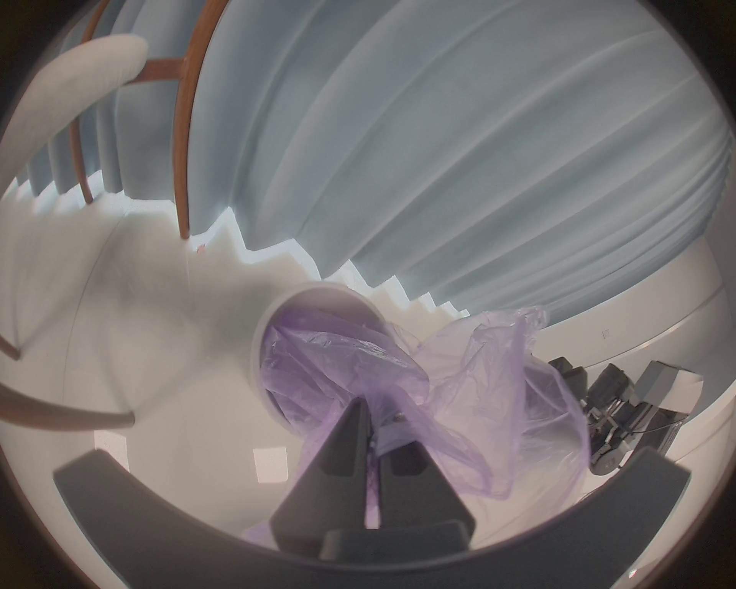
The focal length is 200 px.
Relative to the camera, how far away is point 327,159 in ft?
1.073

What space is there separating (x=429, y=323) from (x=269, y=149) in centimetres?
79.3

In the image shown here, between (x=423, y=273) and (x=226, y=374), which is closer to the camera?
(x=226, y=374)

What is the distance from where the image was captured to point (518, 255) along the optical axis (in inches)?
22.63

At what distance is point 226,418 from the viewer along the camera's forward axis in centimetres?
29.4

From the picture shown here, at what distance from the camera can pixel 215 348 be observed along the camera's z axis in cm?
33.7

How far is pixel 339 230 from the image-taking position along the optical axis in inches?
17.85

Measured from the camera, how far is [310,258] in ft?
1.812

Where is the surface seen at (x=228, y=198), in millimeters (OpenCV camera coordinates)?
(-340, -234, 395)

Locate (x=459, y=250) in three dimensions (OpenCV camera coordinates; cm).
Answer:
(27.9, -13.4, 56.5)

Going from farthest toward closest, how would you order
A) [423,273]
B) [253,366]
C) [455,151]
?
[423,273]
[455,151]
[253,366]

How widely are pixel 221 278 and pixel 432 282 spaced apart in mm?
621

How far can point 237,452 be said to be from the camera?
0.274 m

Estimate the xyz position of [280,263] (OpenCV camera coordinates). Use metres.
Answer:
(-0.235, -0.084, 0.504)

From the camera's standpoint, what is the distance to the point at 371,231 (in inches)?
16.36

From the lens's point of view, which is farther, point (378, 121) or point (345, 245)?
point (345, 245)

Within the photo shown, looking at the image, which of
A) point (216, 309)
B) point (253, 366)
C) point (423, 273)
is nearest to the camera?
point (253, 366)

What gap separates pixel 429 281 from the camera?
667mm

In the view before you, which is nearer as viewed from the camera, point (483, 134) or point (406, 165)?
point (483, 134)

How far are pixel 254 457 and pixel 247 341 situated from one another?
0.797 ft

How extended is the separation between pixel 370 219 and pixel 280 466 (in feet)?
1.818

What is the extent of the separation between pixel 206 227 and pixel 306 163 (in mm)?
311

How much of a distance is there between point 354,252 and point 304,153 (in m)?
0.249
